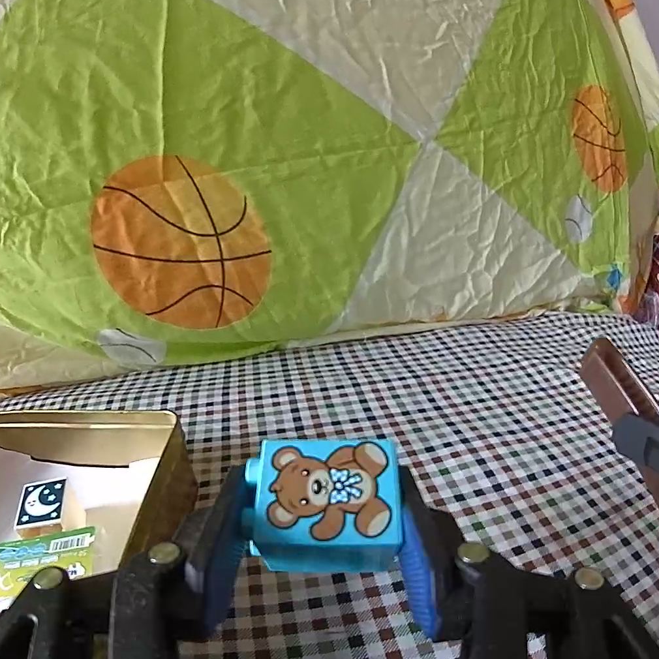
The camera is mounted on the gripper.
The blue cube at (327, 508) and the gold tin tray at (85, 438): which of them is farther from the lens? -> gold tin tray
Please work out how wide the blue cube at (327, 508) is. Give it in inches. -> 1.5
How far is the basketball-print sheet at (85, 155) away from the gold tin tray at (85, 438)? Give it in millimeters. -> 223
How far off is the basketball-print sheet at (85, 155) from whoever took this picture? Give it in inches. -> 9.7
